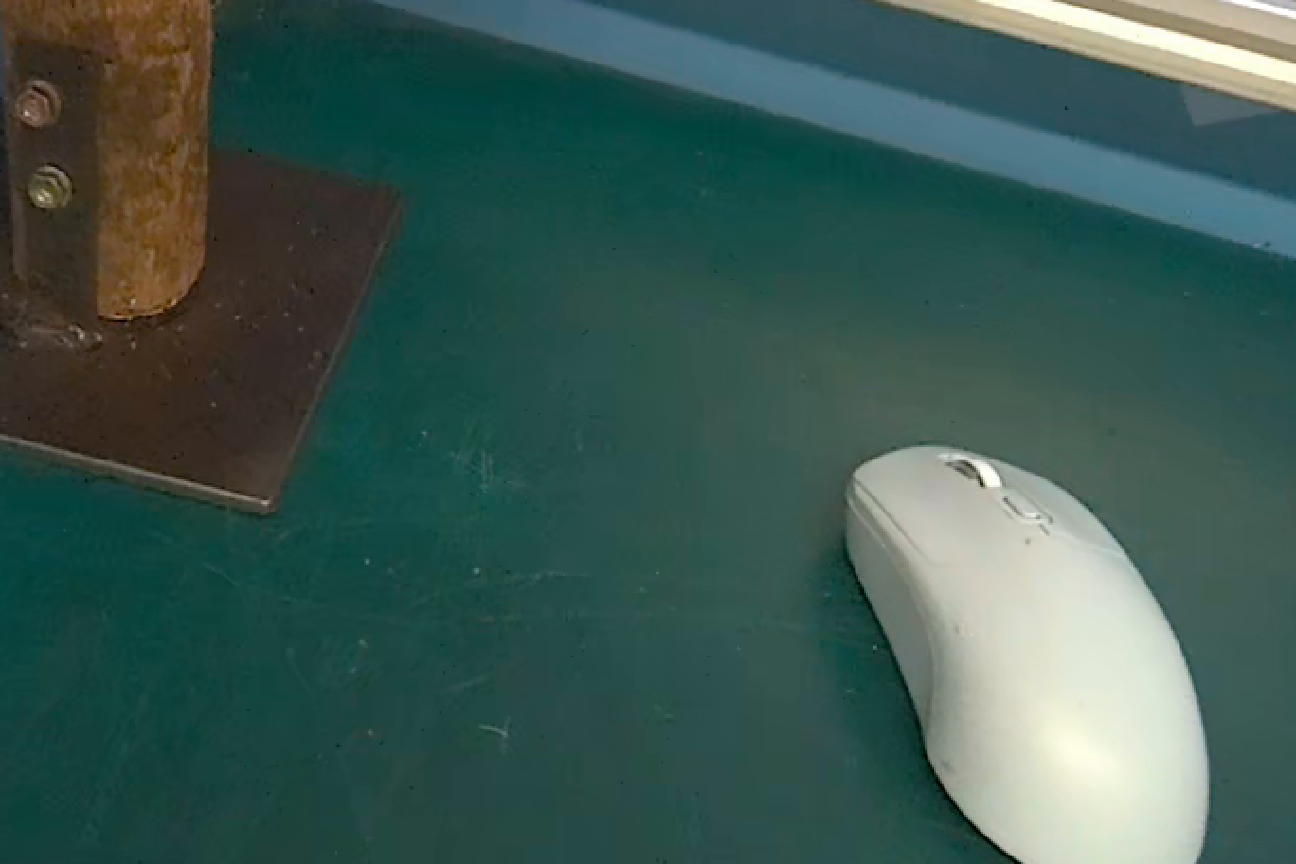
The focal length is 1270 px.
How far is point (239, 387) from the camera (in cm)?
33.1
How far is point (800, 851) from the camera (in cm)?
25.6
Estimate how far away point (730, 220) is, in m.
0.424
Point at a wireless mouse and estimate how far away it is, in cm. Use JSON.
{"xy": [1031, 639], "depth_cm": 27.2}
